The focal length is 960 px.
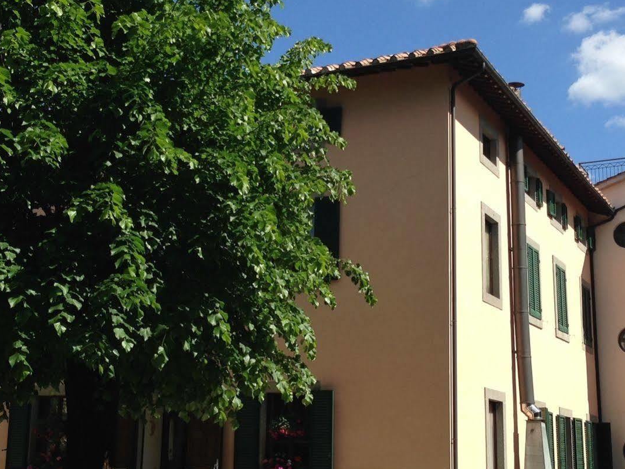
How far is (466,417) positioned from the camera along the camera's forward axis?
51.2ft

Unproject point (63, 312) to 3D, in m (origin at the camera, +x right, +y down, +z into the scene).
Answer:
(-2.19, 0.69, 8.45)

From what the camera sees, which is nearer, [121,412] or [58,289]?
[58,289]

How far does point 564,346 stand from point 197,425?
9.94m

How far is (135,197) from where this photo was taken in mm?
9612

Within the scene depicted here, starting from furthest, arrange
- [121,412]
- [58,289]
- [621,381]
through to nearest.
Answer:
[621,381] > [121,412] > [58,289]

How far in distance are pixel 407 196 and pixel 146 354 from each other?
7.88 metres

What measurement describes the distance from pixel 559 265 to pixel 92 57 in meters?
15.4

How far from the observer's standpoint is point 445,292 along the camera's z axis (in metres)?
15.6

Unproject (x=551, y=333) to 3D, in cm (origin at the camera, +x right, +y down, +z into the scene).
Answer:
(535, 222, 2161)

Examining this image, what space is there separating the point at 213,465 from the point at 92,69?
29.4 feet

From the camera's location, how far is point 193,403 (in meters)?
10.5

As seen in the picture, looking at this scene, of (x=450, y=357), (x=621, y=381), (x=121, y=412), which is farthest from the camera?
(x=621, y=381)

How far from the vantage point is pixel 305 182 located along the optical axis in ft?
35.0

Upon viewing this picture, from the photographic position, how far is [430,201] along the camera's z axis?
52.8 feet

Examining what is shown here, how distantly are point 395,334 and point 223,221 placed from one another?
691 cm

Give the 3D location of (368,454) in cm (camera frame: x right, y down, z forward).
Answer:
(89, 352, 1546)

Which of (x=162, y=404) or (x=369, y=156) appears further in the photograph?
(x=369, y=156)

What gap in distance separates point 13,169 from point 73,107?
83 cm

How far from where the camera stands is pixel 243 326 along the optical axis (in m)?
10.1

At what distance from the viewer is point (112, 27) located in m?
10.2

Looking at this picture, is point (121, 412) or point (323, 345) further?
point (323, 345)

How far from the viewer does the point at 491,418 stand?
673 inches
